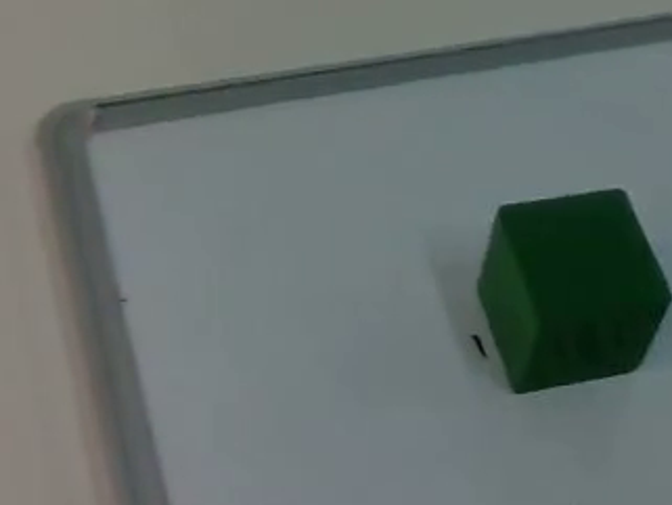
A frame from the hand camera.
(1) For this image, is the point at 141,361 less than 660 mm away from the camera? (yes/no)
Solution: Yes.
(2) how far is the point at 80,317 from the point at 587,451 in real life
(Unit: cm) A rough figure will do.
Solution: It's about 19 cm.
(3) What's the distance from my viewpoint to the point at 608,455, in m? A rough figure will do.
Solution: Close to 0.44 m.
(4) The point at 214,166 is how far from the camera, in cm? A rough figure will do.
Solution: 51 cm or so.
